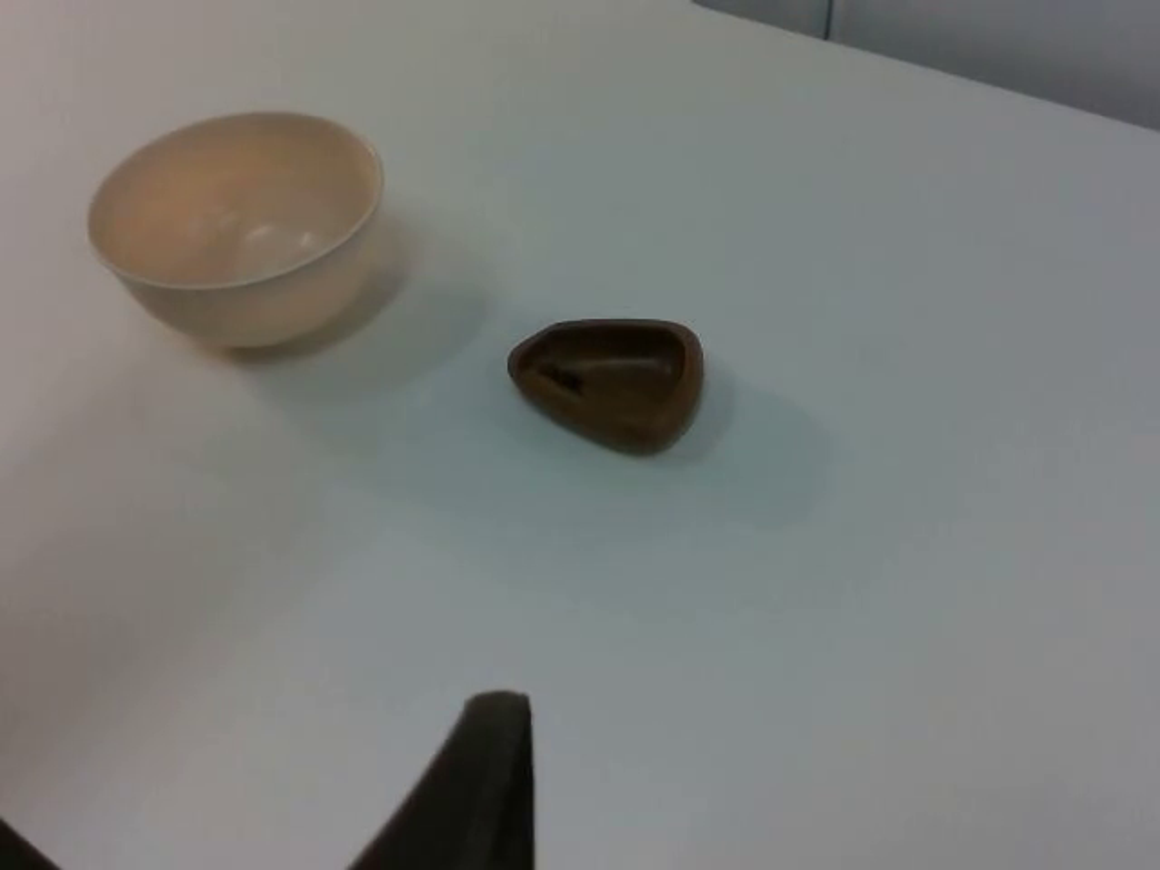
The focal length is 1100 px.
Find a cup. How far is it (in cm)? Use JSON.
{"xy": [617, 415], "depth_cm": 50.5}
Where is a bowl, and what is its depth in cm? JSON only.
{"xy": [236, 218], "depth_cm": 61.7}
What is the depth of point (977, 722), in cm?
42.0
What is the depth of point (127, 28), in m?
0.808
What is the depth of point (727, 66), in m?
0.740
